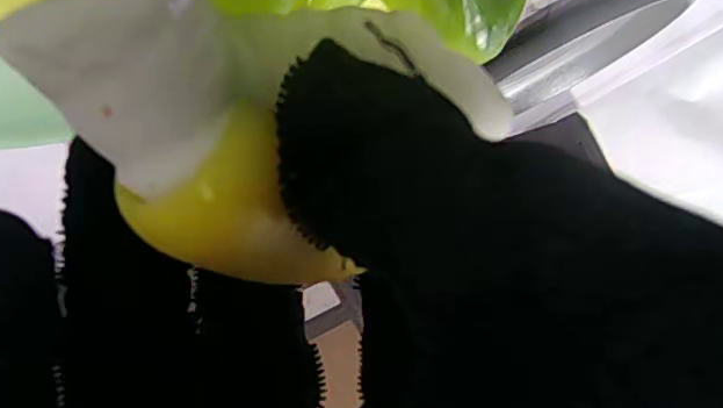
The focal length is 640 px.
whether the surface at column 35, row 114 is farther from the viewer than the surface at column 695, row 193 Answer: no
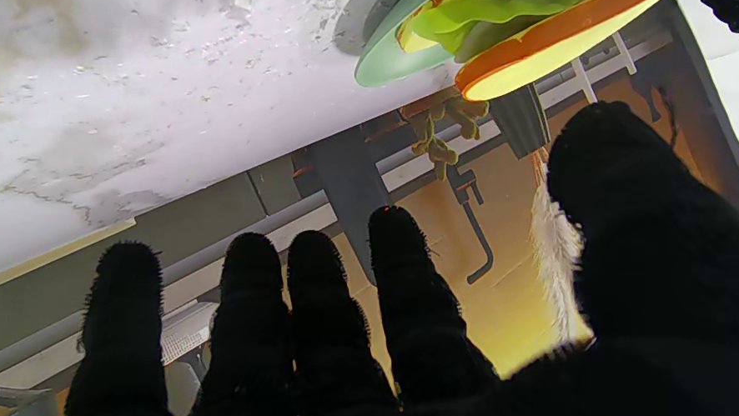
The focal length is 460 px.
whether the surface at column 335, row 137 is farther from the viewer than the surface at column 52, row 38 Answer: yes
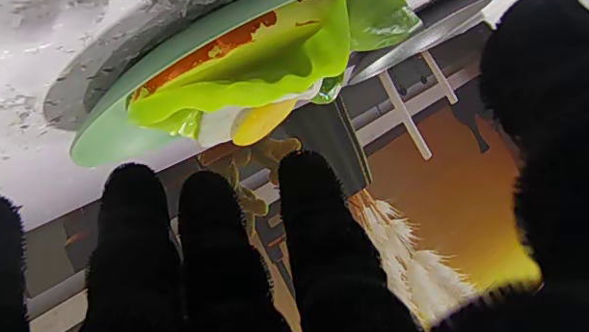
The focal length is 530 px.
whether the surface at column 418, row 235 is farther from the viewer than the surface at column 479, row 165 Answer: no
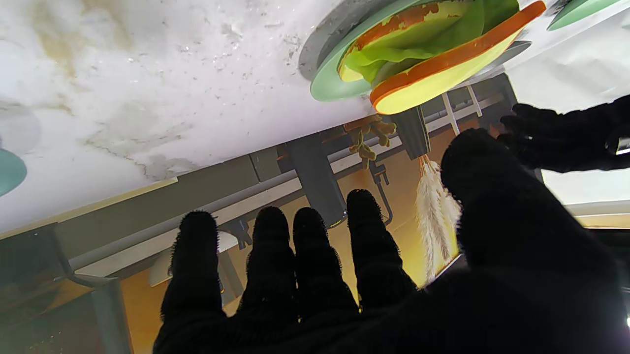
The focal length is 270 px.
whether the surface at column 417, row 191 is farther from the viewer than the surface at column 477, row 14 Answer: yes
